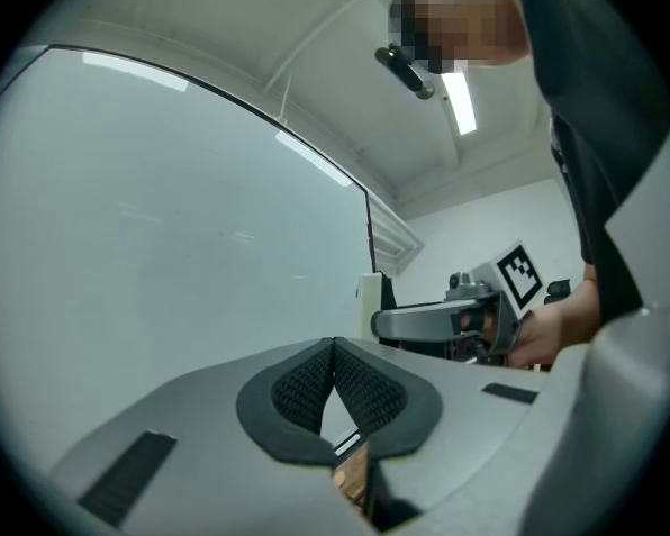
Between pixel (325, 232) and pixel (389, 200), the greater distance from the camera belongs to pixel (389, 200).
